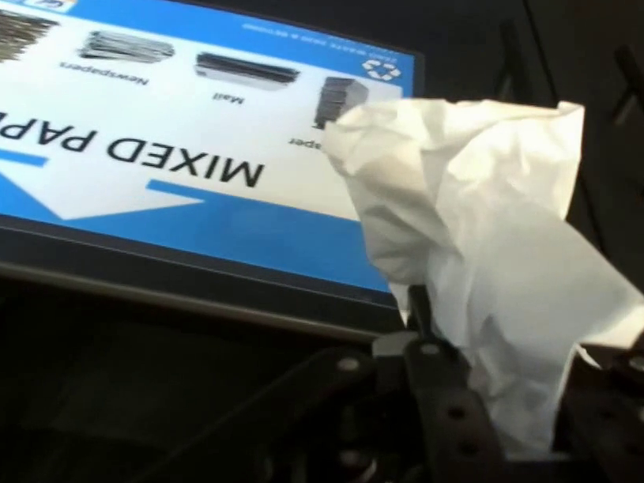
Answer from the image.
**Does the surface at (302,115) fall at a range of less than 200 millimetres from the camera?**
no

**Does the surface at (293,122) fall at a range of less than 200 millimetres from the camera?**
no

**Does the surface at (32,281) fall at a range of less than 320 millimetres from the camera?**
yes

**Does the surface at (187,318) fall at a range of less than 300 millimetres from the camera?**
yes

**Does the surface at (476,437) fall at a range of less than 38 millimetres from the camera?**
no

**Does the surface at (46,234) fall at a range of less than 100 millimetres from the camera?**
no

